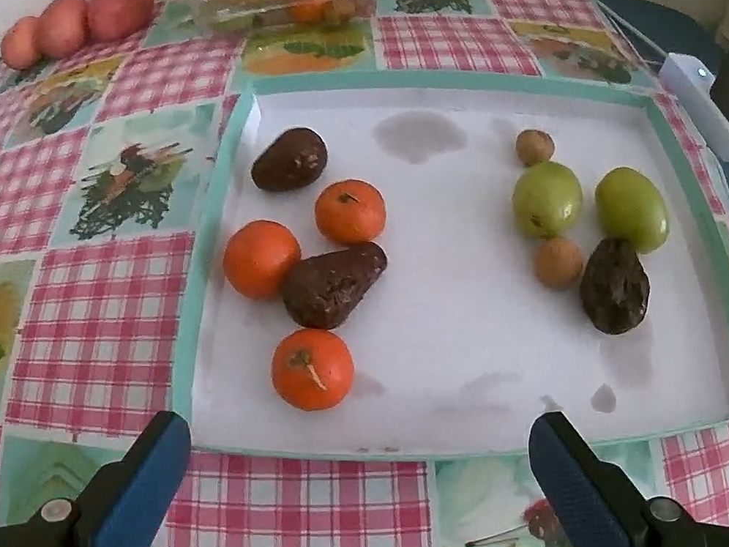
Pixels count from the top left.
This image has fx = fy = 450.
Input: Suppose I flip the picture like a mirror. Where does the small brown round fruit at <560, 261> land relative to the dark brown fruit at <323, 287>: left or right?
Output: left
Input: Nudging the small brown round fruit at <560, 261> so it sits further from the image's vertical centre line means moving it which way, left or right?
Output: right
